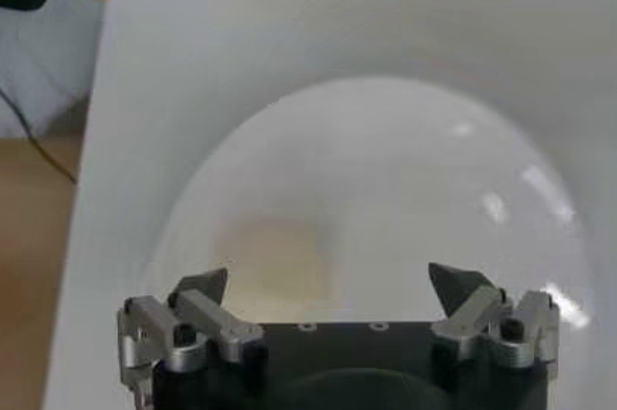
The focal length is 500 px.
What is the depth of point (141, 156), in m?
0.343
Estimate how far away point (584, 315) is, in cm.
36.0
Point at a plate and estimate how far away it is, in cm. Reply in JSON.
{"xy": [379, 180], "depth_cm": 35.9}
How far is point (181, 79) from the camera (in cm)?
34.7
